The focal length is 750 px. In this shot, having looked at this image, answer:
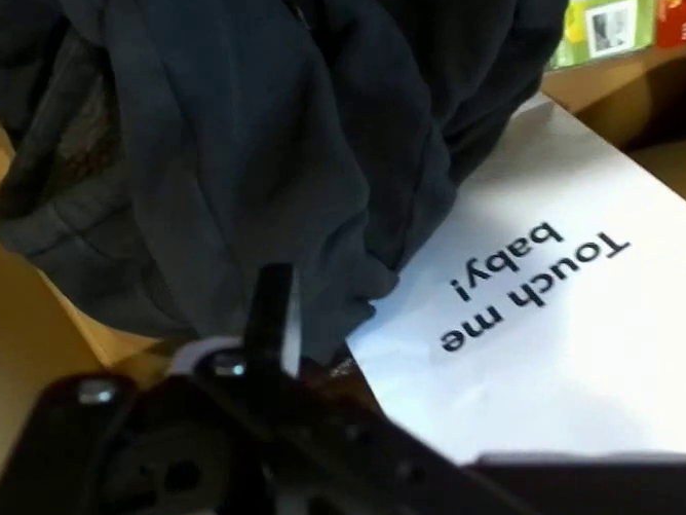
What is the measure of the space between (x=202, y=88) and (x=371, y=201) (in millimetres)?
107

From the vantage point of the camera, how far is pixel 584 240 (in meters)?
0.45

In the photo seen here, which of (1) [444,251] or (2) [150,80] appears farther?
(1) [444,251]

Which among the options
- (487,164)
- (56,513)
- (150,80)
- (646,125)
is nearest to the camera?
(56,513)

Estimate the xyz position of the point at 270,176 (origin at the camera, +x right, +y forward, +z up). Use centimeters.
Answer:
(-3.5, 36.2, 3.9)

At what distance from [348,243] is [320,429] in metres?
0.30

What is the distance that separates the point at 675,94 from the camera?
2.035 ft

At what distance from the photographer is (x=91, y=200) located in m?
0.41

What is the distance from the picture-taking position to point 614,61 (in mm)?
584

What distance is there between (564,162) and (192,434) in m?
0.43

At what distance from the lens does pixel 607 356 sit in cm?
40.0

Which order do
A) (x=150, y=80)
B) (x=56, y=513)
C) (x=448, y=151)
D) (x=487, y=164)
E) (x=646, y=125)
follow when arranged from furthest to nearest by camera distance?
(x=646, y=125) → (x=487, y=164) → (x=448, y=151) → (x=150, y=80) → (x=56, y=513)

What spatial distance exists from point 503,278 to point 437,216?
61 millimetres

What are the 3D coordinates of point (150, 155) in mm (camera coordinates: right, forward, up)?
(-89, 349, 47)

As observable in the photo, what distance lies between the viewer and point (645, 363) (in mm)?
390

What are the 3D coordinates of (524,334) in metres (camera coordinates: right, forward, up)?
(0.102, 0.423, -0.043)

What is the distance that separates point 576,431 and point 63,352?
1.220 ft

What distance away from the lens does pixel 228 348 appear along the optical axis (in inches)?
4.80

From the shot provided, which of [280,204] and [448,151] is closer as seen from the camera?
[280,204]

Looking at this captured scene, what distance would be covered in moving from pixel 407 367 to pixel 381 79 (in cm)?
16.3

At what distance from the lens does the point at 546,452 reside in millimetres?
378

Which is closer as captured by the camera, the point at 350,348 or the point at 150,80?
the point at 150,80

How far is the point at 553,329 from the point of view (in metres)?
0.42
